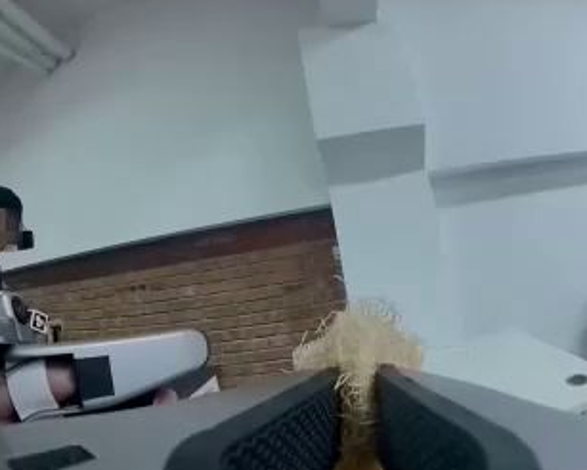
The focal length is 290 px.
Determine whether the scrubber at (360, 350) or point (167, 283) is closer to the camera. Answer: the scrubber at (360, 350)
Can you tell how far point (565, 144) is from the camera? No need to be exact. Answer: ~91 cm
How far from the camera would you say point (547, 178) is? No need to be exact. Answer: ~104 cm
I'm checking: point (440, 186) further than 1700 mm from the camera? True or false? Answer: false
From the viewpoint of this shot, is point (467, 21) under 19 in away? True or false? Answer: false
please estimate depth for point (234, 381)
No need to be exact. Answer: ~134 cm
